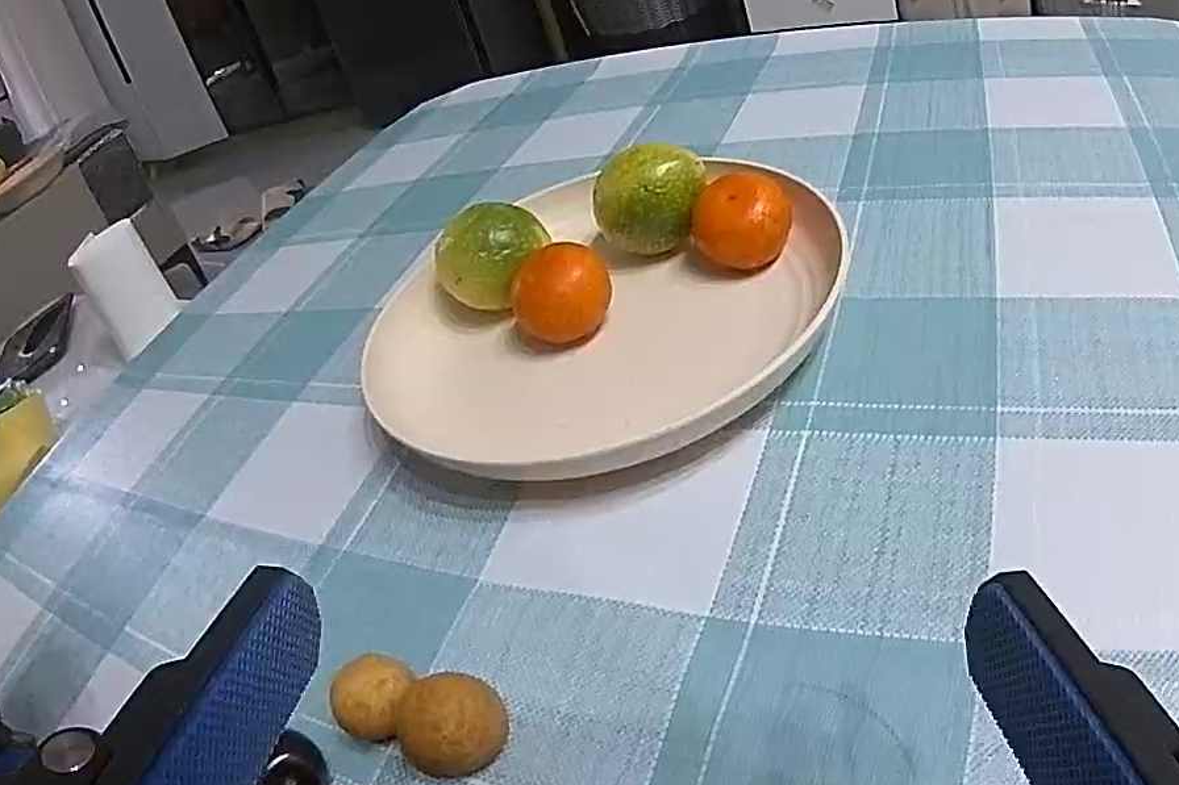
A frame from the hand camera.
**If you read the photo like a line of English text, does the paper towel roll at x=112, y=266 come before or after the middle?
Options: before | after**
before

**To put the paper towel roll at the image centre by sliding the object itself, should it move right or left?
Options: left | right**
right

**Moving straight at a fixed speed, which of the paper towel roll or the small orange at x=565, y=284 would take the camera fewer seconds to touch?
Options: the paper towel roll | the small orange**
the small orange

